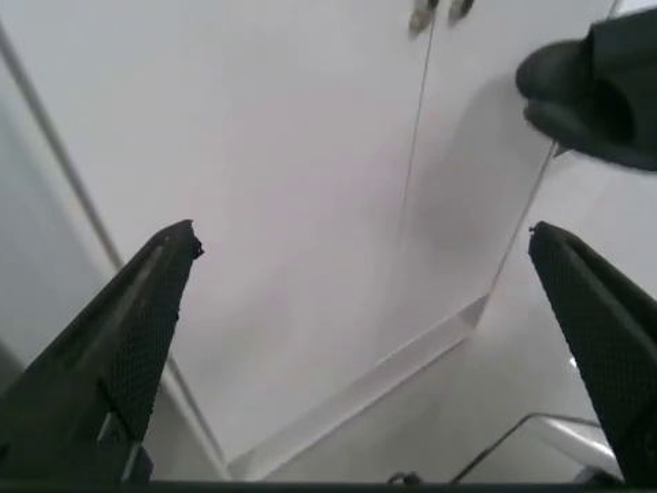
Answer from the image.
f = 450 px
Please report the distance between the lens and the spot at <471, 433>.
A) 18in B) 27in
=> B
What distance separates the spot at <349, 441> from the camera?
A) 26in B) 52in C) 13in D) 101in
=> A
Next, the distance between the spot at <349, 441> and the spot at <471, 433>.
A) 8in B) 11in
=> A
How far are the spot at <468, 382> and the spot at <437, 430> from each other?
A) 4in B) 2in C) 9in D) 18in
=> A
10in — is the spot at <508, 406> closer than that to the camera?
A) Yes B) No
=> B
